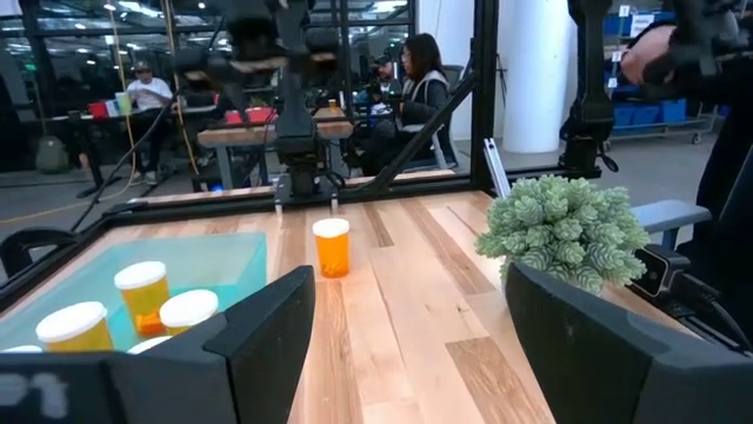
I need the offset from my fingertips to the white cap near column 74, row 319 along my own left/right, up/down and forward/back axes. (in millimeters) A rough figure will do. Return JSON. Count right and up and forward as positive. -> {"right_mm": -261, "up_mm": -129, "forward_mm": 164}
